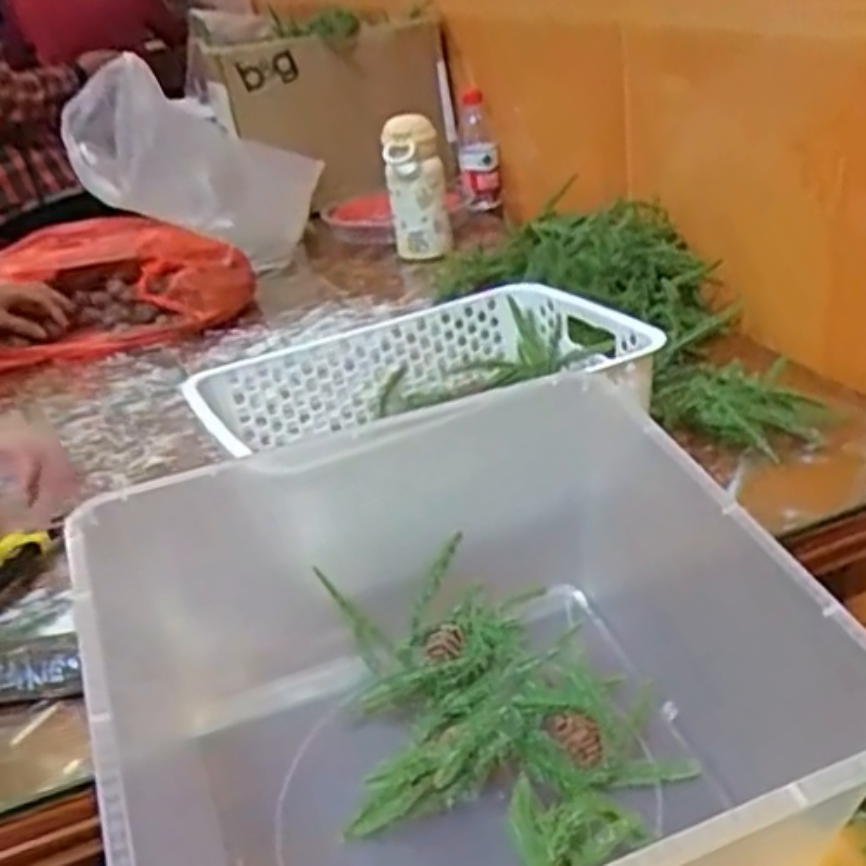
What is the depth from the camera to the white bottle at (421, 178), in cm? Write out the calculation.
Edges: (406, 113), (427, 260)
True span across the line of sight ≈ 20.2 cm
Span in pixels = √((427 − 406)² + (260 − 113)²) = 148 px
Focal length ≈ 980 px
Depth = focal length × true span ÷ span in pixels = 980 × 20.2 ÷ 148 = 133.8 cm
